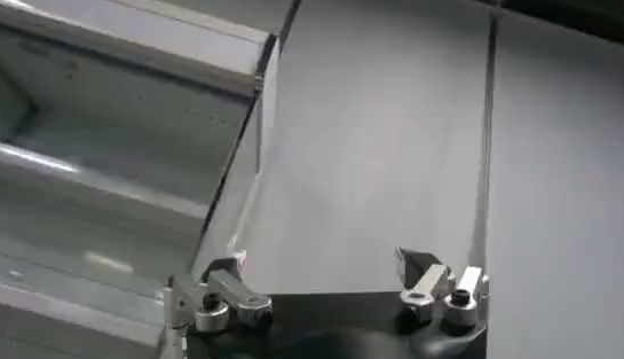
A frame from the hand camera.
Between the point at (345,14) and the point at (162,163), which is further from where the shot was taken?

The point at (345,14)

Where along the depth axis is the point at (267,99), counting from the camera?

121 centimetres

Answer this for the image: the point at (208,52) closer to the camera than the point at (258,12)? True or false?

True

